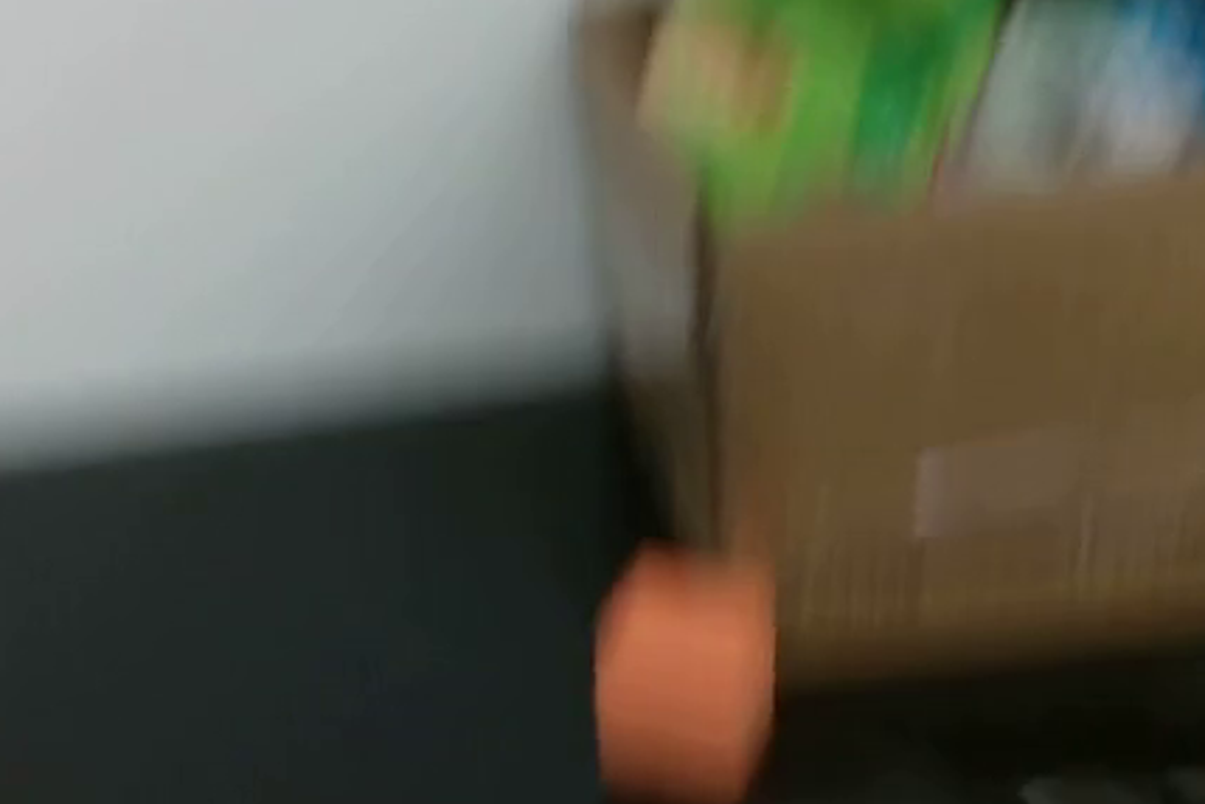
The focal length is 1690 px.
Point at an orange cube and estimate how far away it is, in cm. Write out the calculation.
Pixel: (681, 670)
Endpoints: (596, 684), (773, 684)
Span in pixels = 773 - 596 = 177 px
Actual span ≈ 4.5 cm
Distance = focal length × actual span / span in pixels = 1690 × 4.5 / 177 = 43.0 cm
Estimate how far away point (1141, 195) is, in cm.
39.9
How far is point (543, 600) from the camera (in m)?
0.478
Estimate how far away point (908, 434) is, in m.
0.440
